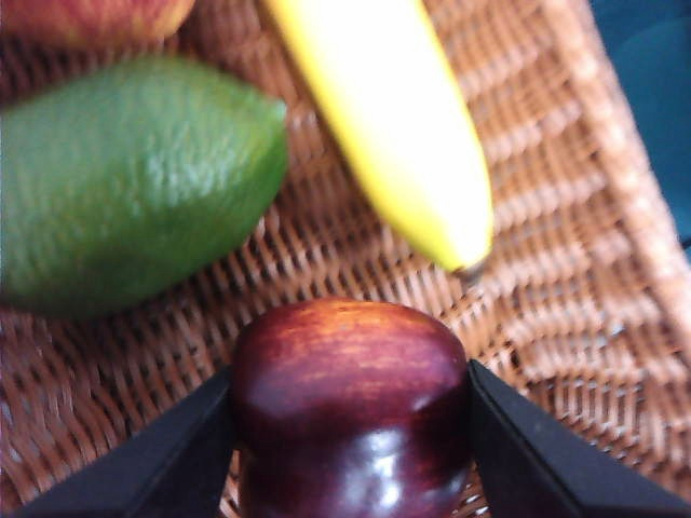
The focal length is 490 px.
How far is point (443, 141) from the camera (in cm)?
13.3
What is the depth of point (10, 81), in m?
0.14
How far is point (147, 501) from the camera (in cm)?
7.4
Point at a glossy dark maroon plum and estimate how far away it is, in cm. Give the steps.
Pixel: (351, 389)
Edge pixels: (233, 408), (466, 408)
Apparent size = 466 - 233 = 233 px
True size: about 4.9 cm
Distance = focal length * true size / apparent size = 490 * 4.9 / 233 = 10.3 cm
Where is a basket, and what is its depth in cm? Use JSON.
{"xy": [577, 313], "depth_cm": 15.5}
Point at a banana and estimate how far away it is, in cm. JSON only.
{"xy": [370, 59], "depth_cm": 13.0}
